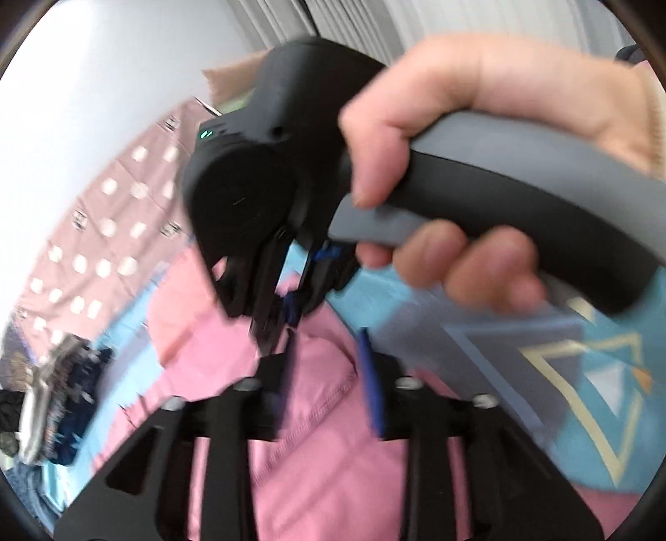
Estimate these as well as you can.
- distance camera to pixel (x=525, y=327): 18 cm.
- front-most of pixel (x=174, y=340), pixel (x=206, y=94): Pixel (x=174, y=340).
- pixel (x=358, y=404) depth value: 19 cm.
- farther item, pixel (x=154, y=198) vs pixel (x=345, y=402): Pixel (x=154, y=198).
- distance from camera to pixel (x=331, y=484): 14 cm.
